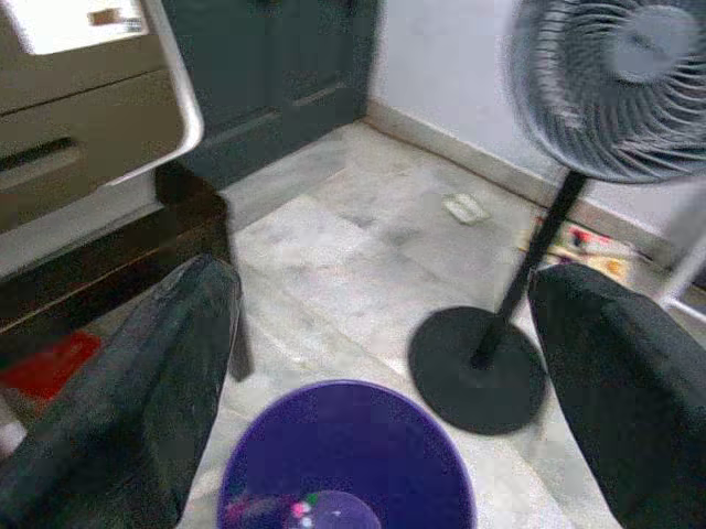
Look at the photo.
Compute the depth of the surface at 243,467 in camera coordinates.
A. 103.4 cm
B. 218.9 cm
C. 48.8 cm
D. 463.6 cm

C. 48.8 cm

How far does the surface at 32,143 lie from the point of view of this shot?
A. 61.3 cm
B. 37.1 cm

B. 37.1 cm

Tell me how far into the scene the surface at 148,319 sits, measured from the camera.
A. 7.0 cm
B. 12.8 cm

A. 7.0 cm

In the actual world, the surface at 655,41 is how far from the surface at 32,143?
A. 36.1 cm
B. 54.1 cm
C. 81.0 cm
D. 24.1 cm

B. 54.1 cm

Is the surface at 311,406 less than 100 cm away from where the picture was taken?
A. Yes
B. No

A. Yes

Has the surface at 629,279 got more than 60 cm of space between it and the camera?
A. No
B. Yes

B. Yes

